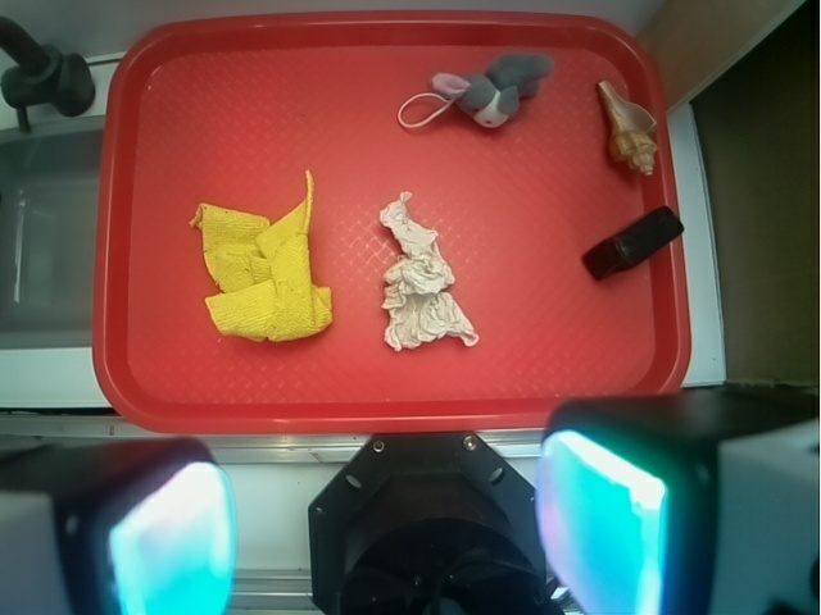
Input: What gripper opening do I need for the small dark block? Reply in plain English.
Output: 1.0 inches
